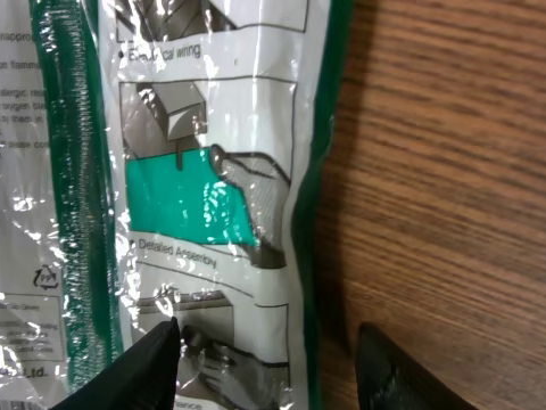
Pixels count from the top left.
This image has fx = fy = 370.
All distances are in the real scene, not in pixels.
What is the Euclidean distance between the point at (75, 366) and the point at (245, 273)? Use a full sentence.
The point at (75, 366) and the point at (245, 273) sit about 7.4 centimetres from each other.
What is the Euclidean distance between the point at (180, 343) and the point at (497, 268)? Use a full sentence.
The point at (180, 343) and the point at (497, 268) sit about 7.9 centimetres from each other.
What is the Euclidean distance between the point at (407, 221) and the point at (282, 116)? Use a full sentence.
The point at (407, 221) and the point at (282, 116) sit about 4.0 centimetres from each other.
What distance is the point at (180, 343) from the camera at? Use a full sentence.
The point at (180, 343) has a depth from the camera of 9.5 centimetres.
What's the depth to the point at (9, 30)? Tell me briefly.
The point at (9, 30) sits 9.6 centimetres from the camera.
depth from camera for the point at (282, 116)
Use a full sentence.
From the viewpoint of this photo, the point at (282, 116) is 7.4 centimetres away.
